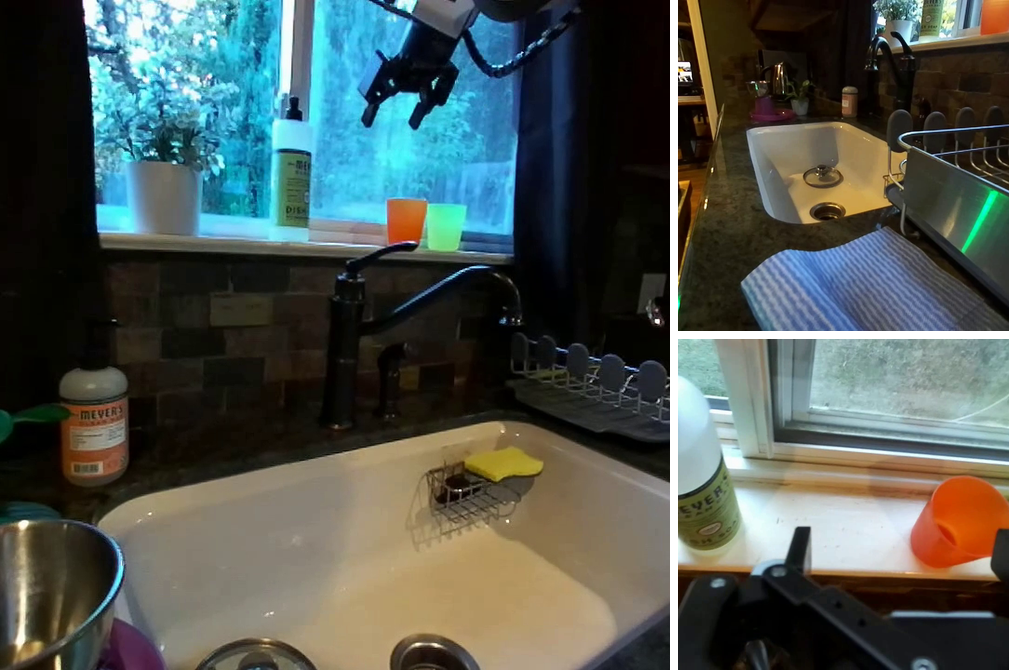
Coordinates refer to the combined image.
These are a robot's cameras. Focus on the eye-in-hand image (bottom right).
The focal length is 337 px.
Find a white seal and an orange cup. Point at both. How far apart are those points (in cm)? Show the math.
White seal: at (839, 536), depth ≈ 36.1 cm
Orange cup: at (960, 521), depth ≈ 36.1 cm
Gap in the image plane ≈ 13.0 cm
Depth gap = 36.1 − 36.1 = 0.0 cm
Total distance = √(gap in the image plane² + depth gap²) = √(13.0² + 0.0²) = 13.0 cm
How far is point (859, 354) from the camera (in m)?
0.32
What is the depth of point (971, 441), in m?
0.41
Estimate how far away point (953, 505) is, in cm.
35.2
